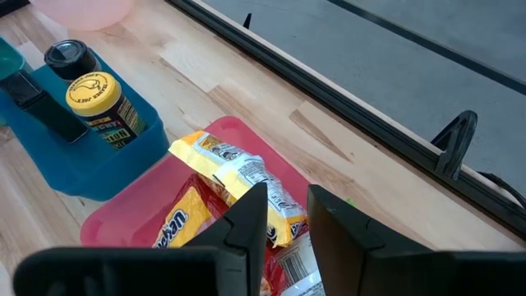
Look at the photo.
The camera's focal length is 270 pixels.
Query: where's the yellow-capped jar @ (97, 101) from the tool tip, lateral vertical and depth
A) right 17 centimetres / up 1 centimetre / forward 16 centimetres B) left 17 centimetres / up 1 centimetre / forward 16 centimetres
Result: B
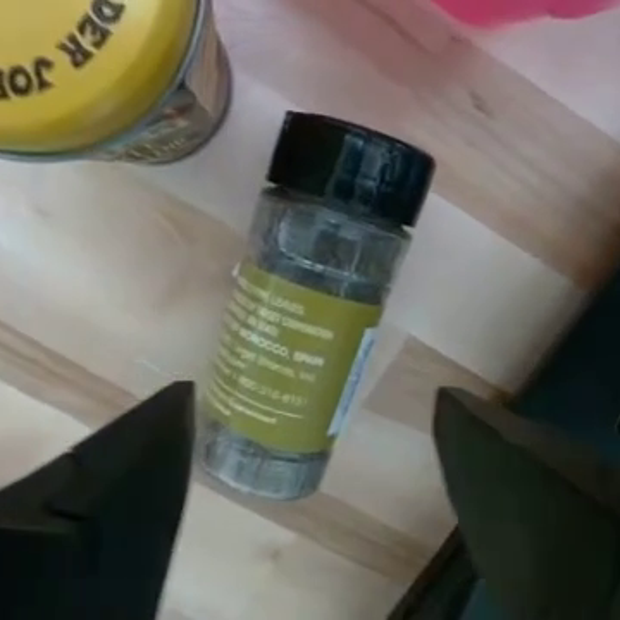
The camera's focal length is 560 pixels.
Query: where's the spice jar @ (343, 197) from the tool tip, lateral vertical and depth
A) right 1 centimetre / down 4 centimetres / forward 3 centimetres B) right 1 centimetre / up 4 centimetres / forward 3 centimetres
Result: B
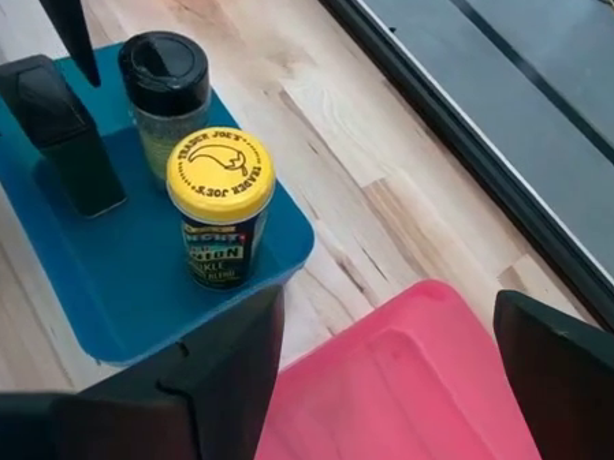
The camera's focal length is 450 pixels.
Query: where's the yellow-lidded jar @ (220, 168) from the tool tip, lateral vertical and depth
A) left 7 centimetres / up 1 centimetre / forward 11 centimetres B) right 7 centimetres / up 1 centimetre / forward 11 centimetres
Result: A
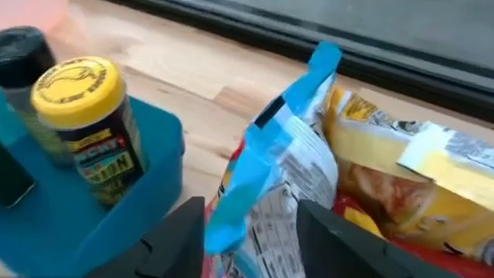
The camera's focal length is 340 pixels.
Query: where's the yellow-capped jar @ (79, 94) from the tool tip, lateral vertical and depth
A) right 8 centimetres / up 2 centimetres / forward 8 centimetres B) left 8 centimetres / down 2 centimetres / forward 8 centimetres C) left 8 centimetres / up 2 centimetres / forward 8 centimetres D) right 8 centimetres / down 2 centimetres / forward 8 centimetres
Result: C
